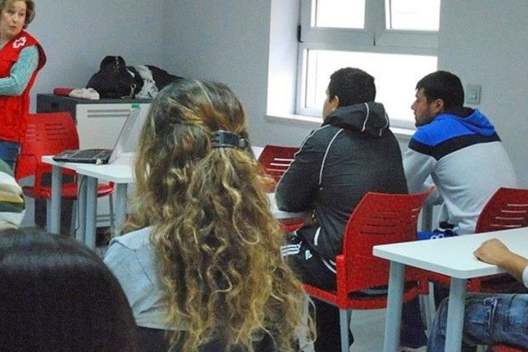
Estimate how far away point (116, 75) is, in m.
7.043
